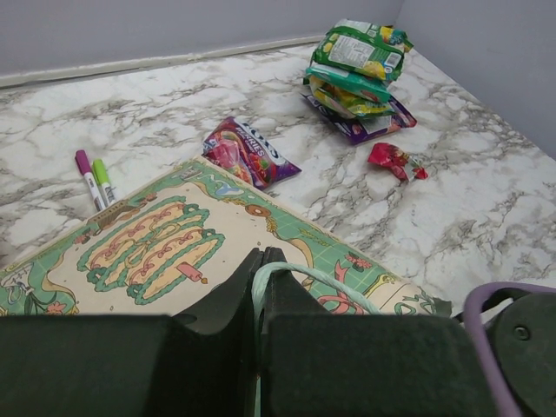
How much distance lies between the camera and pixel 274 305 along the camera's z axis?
3.29 inches

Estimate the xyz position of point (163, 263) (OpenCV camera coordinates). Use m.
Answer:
(-0.075, 0.032, 0.216)

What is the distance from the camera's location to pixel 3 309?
0.20 meters

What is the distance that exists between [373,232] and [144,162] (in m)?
0.33

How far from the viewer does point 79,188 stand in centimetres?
41.9

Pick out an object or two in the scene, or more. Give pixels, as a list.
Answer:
- string handle (314, 274)

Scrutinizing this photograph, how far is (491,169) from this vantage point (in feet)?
1.97

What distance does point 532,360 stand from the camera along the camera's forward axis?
0.448 feet

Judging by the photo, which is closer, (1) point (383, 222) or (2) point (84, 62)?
(1) point (383, 222)

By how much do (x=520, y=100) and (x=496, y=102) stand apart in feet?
0.15

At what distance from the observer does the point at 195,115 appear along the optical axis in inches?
21.11

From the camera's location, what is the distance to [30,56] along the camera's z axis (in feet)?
1.67

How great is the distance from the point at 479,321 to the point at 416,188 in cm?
40.9

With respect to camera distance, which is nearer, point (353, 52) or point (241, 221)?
point (241, 221)

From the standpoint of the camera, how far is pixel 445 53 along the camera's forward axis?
801mm

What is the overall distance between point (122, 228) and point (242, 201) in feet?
0.30

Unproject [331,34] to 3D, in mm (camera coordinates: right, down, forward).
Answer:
(81, -289, 547)

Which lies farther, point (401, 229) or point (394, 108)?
point (394, 108)
